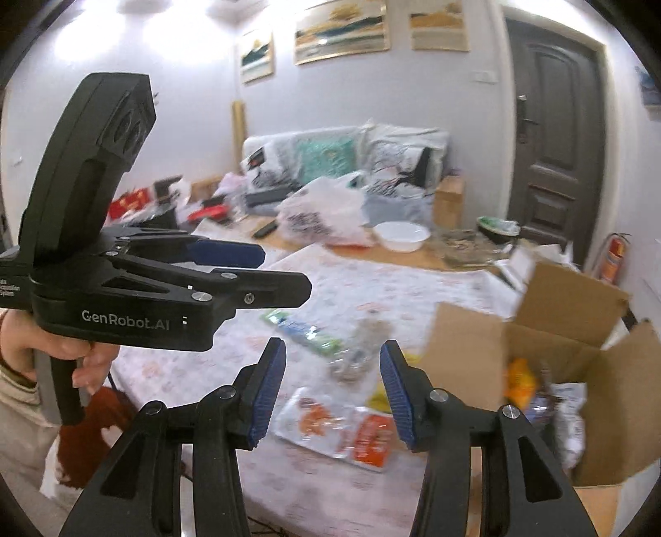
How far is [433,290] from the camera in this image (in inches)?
17.91

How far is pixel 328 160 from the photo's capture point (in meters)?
1.648

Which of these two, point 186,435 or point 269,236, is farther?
point 269,236

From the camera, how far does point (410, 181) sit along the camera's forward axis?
1.466m

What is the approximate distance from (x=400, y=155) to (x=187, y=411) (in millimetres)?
1702

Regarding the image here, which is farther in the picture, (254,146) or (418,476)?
(254,146)

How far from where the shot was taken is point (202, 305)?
0.077 meters

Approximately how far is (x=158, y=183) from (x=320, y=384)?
2.630 ft

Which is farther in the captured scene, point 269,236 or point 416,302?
point 269,236

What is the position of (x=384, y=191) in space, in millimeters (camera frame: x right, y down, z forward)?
(361, -590, 1555)

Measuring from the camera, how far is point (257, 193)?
1.719 m

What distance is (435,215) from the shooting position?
3.481 ft

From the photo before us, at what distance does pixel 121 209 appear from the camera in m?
1.302

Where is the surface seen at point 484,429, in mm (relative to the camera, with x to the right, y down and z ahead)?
(50, 48, 60)

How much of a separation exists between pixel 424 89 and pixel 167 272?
193.3cm

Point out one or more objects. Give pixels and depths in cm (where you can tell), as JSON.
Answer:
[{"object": "open cardboard box", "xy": [570, 355]}, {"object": "white-and-orange pack", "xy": [343, 428], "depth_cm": 24.3}]

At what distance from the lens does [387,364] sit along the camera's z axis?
107mm

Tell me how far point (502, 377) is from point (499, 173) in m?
1.787
